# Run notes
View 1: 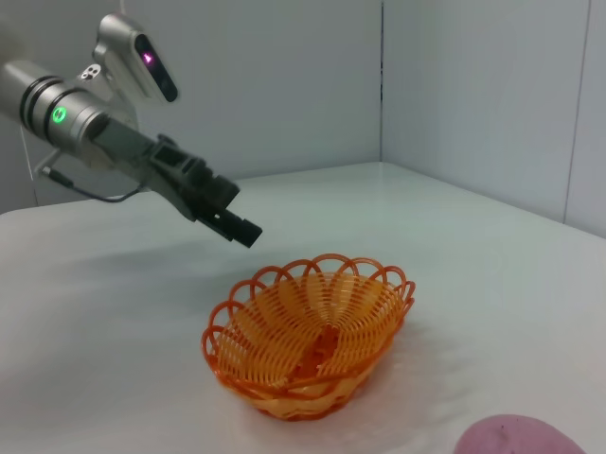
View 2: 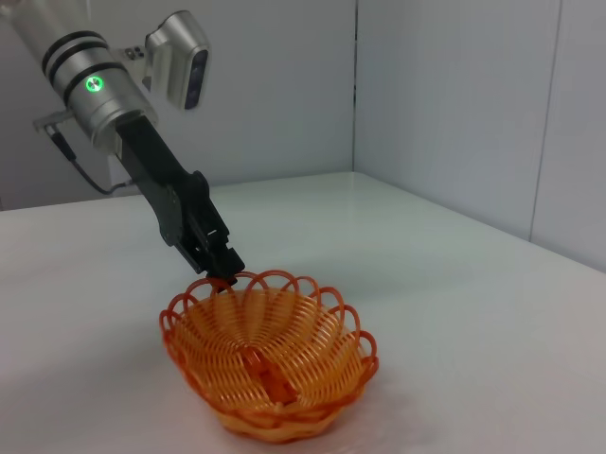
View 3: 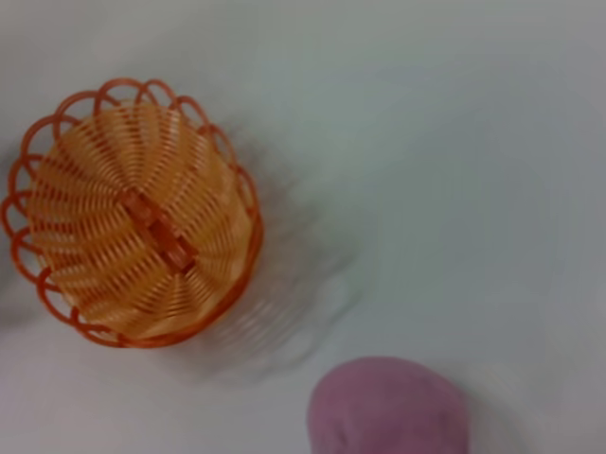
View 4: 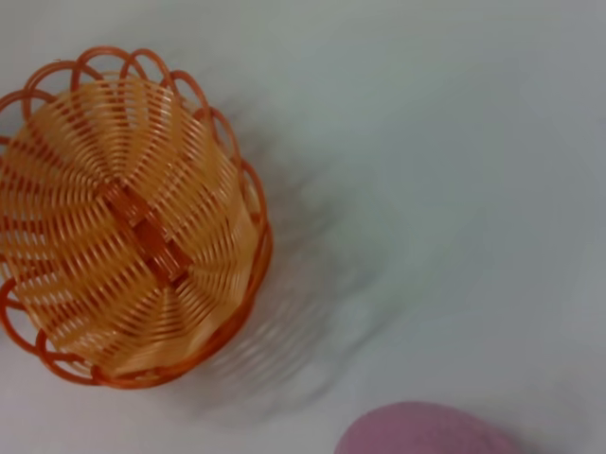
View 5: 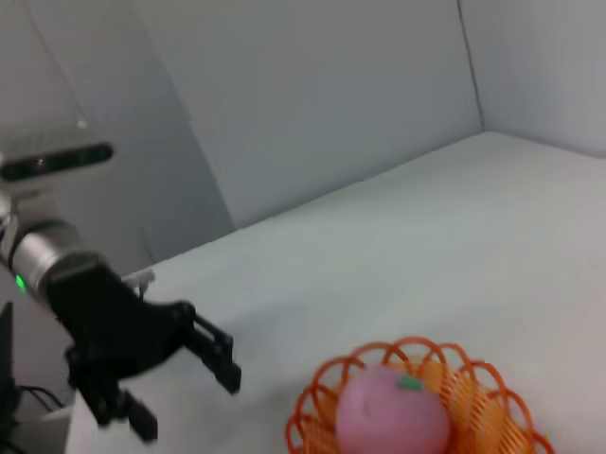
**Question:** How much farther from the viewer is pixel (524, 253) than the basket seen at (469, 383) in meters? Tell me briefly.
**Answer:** Approximately 0.17 m.

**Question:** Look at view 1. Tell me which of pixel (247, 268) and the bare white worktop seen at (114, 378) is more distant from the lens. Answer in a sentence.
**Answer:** My answer is pixel (247, 268).

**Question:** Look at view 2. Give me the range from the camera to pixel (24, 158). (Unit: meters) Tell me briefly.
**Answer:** Around 1.17 m.

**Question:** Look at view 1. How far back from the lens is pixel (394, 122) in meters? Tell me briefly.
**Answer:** 0.95 m or so.

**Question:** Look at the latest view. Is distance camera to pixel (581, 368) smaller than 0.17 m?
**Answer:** No.

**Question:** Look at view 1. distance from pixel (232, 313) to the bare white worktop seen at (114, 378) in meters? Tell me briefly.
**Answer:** About 0.09 m.

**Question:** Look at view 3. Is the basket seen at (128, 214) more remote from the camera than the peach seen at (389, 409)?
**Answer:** Yes.

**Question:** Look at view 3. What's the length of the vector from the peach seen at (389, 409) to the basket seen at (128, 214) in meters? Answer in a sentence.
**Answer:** That's roughly 0.20 m.

